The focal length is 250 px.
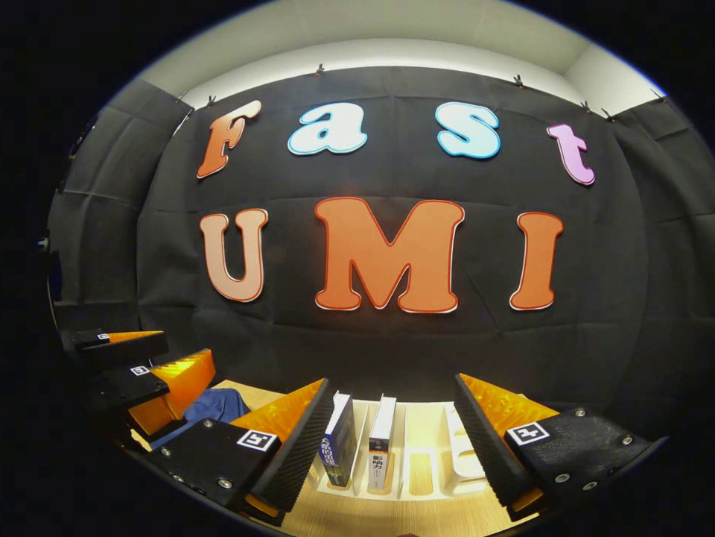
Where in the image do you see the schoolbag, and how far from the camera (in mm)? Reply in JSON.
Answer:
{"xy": [212, 406], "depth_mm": 417}

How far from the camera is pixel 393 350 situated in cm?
63.2

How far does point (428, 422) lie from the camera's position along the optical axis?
404 mm

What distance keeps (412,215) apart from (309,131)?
461 mm

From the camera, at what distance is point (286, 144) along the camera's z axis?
2.122 ft

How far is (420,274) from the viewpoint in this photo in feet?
1.868

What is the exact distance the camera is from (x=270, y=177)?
2.146 feet

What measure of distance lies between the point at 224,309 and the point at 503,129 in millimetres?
1102

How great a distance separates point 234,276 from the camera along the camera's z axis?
69.3cm

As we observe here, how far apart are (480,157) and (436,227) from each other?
10.75 inches

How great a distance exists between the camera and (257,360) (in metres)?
0.723

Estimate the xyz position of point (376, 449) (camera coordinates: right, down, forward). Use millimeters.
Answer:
(18, 318, 270)

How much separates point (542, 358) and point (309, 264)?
775 millimetres

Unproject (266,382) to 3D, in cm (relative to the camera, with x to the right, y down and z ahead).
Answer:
(-33.9, 45.1, 72.3)

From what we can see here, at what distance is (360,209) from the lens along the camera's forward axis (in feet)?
1.938

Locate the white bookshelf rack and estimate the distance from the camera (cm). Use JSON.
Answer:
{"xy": [421, 447], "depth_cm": 40.1}
